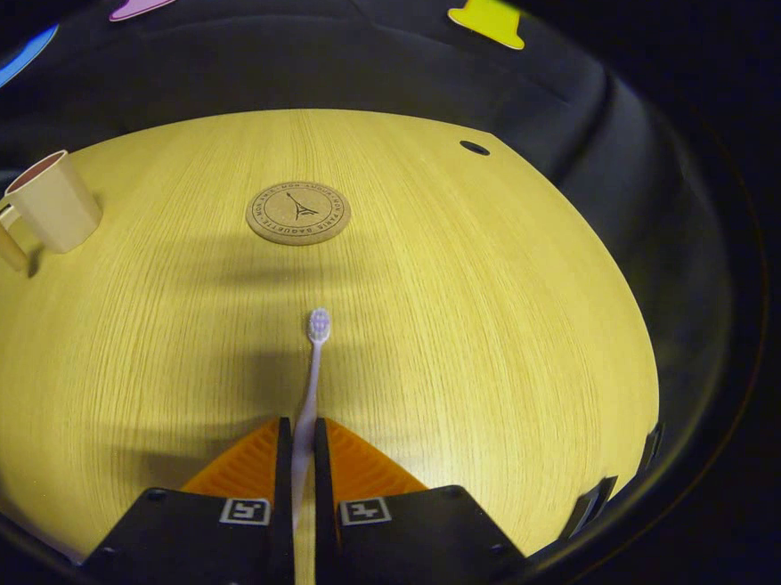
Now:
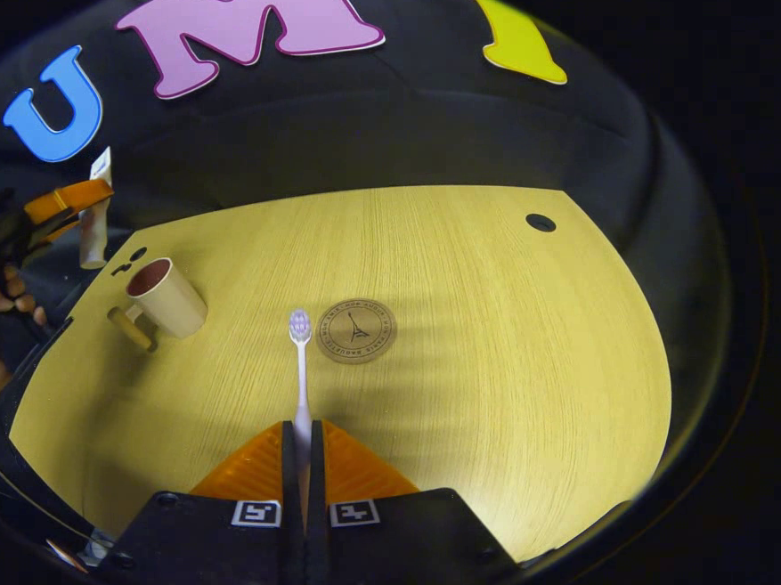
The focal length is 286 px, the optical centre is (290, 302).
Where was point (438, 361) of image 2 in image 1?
[408, 242]
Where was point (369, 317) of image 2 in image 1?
[313, 196]
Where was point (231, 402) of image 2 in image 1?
[135, 314]
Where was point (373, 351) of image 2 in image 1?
[327, 228]
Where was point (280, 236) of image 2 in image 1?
[193, 143]
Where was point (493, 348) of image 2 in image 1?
[463, 233]
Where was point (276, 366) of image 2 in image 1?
[196, 258]
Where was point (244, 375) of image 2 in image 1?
[152, 275]
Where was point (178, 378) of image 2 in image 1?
[65, 298]
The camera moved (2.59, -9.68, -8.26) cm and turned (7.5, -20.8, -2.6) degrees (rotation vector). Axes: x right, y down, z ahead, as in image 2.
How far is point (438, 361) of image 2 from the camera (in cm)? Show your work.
Same point in image 1: (408, 242)
Lens distortion: too large to triangulate
Estimated depth ≈ 26.6 cm
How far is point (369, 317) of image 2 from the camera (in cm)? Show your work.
Same point in image 1: (313, 196)
Lens distortion: too large to triangulate
Estimated depth ≈ 33.5 cm
